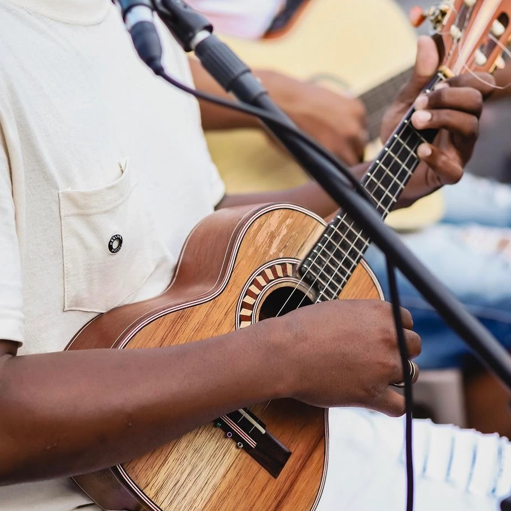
The physical width of the guitar neck located at (383,195) comes out to 4.1 cm.
